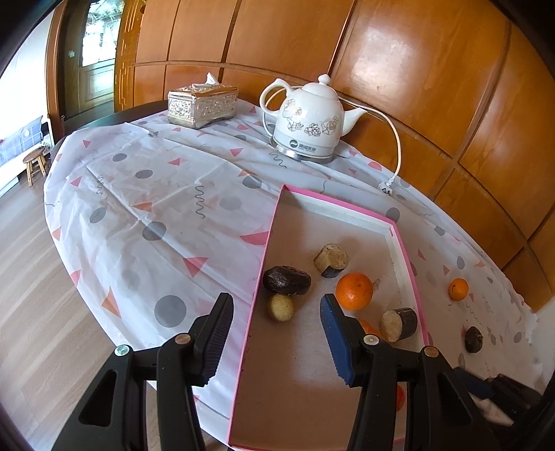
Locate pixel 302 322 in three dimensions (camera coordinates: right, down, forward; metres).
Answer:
(0.025, 0.076, 0.189)

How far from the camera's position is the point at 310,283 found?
188mm

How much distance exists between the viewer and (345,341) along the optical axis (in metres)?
0.076

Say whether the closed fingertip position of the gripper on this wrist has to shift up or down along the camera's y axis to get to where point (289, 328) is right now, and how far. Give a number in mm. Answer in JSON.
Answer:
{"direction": "down", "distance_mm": 44}

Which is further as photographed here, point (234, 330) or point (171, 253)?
point (171, 253)

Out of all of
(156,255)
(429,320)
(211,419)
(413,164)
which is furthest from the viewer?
(413,164)

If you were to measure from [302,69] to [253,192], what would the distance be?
434 millimetres

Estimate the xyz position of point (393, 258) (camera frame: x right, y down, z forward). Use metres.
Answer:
(0.173, 0.025, 0.277)

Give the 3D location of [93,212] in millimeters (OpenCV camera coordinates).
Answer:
(-250, -39, 210)

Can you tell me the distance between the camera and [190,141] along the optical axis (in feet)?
1.285

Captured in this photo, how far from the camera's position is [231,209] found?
27.7 cm

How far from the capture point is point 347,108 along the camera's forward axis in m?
0.450

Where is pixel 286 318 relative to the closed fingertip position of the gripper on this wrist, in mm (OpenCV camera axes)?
(9, 30, 42)

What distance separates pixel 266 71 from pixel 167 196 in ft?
1.707

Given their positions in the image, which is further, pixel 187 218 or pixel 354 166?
pixel 354 166

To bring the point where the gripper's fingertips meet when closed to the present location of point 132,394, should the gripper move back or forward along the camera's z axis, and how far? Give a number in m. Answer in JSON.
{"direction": "back", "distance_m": 0.085}

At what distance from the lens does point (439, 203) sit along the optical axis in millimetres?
444

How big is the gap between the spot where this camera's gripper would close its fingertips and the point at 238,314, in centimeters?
7.0

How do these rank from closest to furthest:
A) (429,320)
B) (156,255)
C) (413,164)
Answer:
(156,255) → (429,320) → (413,164)

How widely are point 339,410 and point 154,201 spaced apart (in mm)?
319

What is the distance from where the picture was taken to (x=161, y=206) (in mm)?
248

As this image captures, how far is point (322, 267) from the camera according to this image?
0.748 ft

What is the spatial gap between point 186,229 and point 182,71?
2.732ft

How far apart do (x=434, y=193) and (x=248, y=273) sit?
52.7 centimetres

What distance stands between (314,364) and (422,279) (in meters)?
0.238

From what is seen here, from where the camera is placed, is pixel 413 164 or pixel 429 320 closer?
pixel 429 320

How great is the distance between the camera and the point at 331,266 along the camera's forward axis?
21.7 cm
